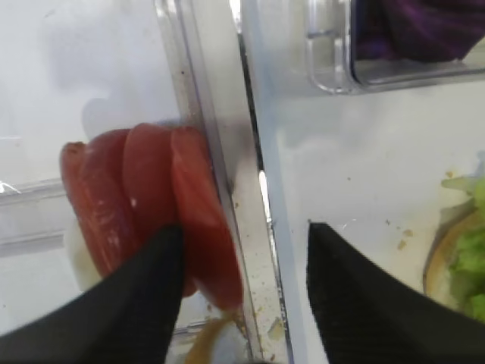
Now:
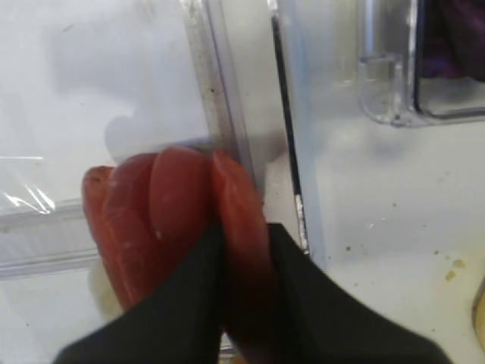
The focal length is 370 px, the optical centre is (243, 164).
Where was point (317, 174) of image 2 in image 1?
[279, 151]
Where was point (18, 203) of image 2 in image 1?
out of view
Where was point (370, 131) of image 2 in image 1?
[325, 111]
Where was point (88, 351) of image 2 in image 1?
on the gripper
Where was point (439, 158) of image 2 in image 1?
[386, 135]
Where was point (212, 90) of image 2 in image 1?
[182, 72]
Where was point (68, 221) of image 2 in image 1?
[45, 201]
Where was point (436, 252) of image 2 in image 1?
[387, 222]
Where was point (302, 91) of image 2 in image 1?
[264, 74]
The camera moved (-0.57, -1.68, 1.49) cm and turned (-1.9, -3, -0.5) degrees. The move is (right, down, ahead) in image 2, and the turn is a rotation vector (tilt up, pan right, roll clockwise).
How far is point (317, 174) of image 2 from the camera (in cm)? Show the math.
In image 1: (279, 151)
Lens distortion: small
Corrected for the turn = (279, 151) rotated by (1.9, 3, 0.5) degrees = (299, 139)
Parallax in y = 139 - 174 = -35 px
Pixels from centre = 139 - 164 = -25 px
Depth = (focal length × move down - pixels from centre × move ahead) / parallax = (370 × (-1.68) - (-25) × 1.49) / (-35) = (-621.6 - (-37.25)) / (-35) = -584.35 / (-35) = 16.7 cm
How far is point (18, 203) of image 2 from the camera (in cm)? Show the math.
In image 1: out of view, so can't triangulate
Estimated depth ≈ 18.5 cm
